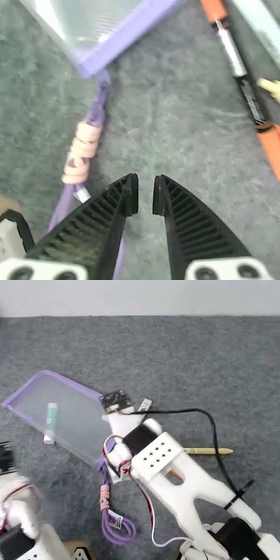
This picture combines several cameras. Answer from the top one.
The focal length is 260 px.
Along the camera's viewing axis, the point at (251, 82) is 16.6 centimetres out.
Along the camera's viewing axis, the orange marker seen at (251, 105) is 16.8 centimetres out.
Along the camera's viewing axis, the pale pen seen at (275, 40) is 15.6 centimetres out.
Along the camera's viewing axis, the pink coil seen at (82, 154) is 18.6 centimetres out.
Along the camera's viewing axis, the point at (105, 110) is 18.6 centimetres out.
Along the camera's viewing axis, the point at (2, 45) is 18.2 centimetres out.
